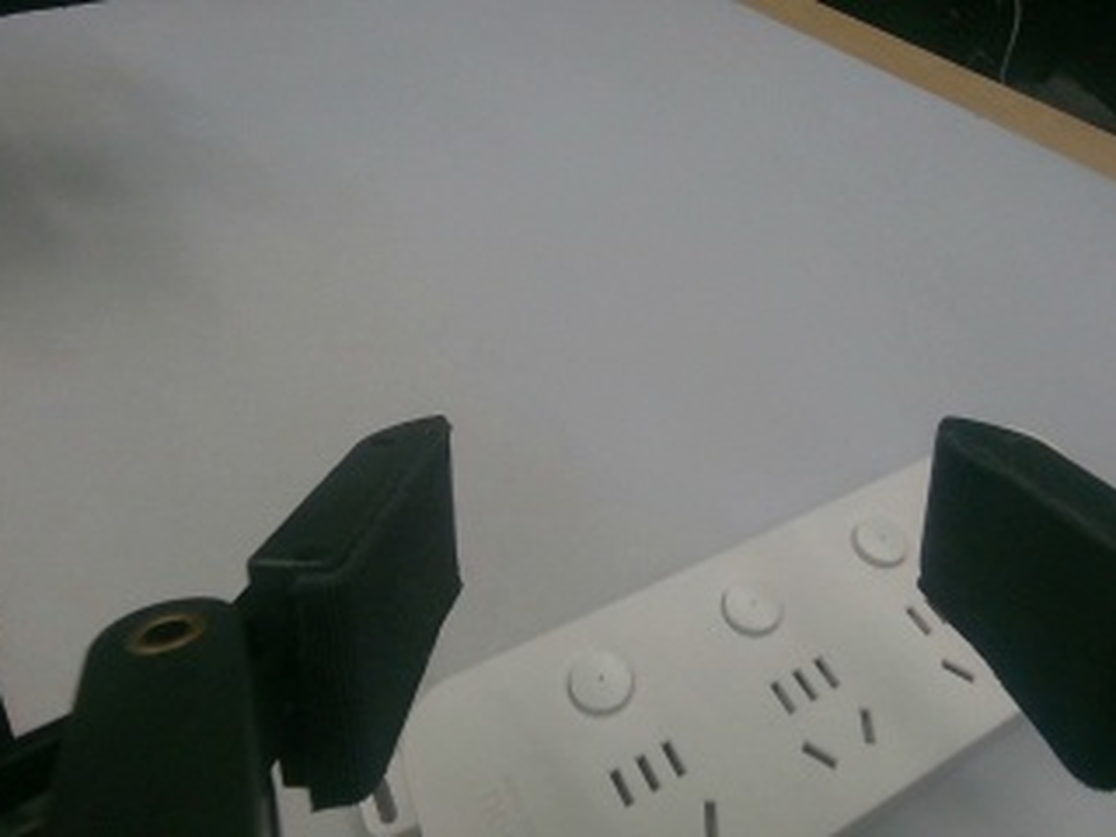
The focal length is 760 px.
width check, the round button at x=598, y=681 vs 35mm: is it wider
No

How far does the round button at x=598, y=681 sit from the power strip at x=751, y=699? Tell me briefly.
From the power strip at x=751, y=699 to the round button at x=598, y=681 it is 36mm.

